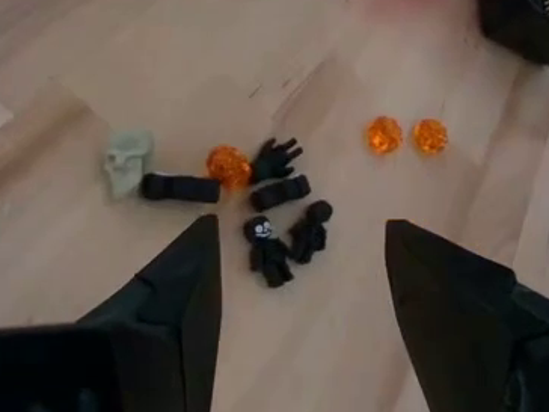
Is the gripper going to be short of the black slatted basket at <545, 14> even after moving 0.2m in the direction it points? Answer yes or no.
yes
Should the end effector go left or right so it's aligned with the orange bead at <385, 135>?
right
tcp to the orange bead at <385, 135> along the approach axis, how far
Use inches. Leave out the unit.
7.7
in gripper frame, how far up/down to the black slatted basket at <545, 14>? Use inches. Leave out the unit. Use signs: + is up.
1.2
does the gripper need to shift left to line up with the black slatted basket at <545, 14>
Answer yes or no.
no
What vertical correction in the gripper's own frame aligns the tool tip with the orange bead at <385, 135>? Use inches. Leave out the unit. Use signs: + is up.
-1.4
